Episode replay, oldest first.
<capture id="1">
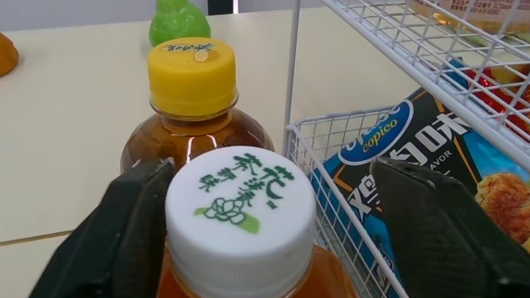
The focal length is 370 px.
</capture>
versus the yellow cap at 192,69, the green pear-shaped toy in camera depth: farther
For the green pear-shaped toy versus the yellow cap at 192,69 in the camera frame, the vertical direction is up.
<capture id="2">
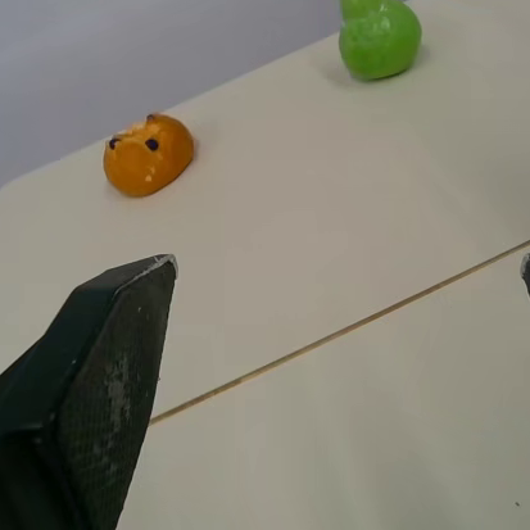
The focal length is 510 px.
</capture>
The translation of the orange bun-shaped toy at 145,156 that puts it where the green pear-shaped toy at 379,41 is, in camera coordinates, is 20 cm to the right, 10 cm up and 0 cm forward.
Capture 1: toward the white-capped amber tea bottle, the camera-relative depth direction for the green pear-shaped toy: closer
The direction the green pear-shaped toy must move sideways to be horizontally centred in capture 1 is right.
